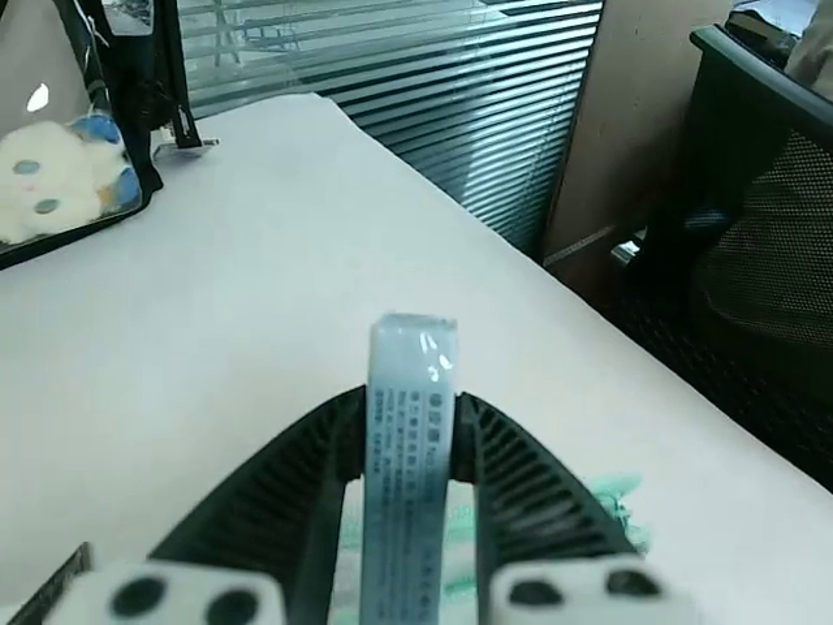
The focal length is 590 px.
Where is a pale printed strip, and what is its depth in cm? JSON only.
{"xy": [411, 378], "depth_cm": 12.8}
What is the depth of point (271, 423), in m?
0.39
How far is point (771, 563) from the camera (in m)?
0.38
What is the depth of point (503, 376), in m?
0.45
